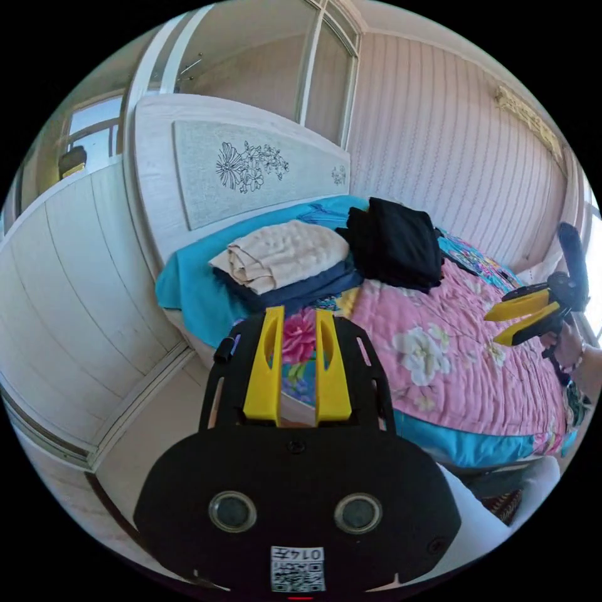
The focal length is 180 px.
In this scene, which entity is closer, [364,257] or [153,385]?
[364,257]

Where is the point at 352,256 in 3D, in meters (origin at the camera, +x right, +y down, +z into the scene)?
(0.185, -0.190, 0.641)

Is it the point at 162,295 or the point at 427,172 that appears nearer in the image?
the point at 162,295

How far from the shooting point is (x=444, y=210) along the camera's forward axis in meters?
1.46

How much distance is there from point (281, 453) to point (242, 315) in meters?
0.41

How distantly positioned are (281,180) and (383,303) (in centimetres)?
92.5

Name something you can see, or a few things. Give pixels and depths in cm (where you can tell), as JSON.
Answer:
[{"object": "pink floral quilt", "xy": [439, 364], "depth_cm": 34.7}, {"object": "white panelled wall", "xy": [81, 301]}, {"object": "beige sweater", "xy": [289, 253], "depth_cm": 48.5}, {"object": "flowered headboard", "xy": [251, 170], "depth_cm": 67.9}, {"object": "folded navy garment", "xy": [295, 291], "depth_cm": 42.4}]

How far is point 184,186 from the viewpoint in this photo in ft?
1.48

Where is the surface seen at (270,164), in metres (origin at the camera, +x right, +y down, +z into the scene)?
(-0.182, -0.772, 0.766)

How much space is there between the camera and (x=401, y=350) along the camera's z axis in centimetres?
36.9

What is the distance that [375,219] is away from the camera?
0.60 metres

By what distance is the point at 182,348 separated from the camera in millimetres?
1079

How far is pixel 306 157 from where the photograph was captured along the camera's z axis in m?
0.99

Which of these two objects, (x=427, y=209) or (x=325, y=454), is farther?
(x=427, y=209)

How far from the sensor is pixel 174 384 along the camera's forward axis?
98.6 centimetres

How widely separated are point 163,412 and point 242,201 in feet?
4.54

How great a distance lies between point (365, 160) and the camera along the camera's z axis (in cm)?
163.3

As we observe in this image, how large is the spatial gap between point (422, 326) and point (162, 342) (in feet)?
4.43
